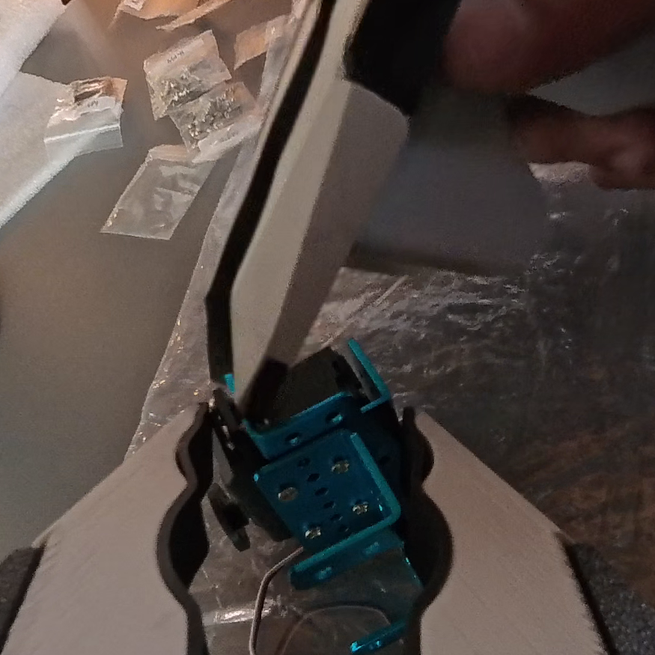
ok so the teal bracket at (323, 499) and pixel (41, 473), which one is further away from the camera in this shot Pixel (41, 473) lies farther out.
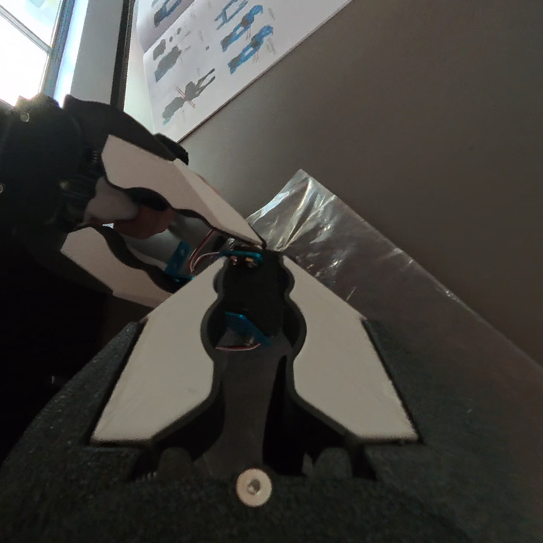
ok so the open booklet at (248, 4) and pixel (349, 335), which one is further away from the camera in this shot The open booklet at (248, 4) lies farther out.
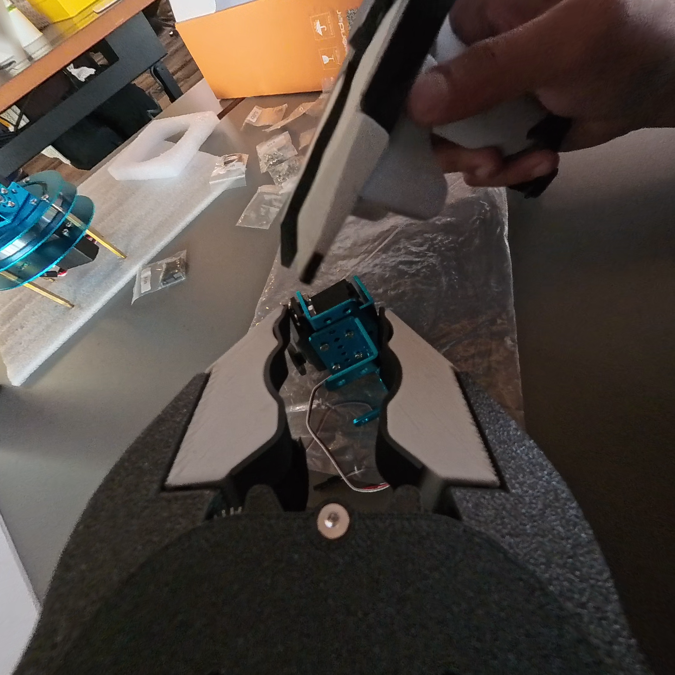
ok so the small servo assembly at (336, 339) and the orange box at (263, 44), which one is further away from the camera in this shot The orange box lies farther out.
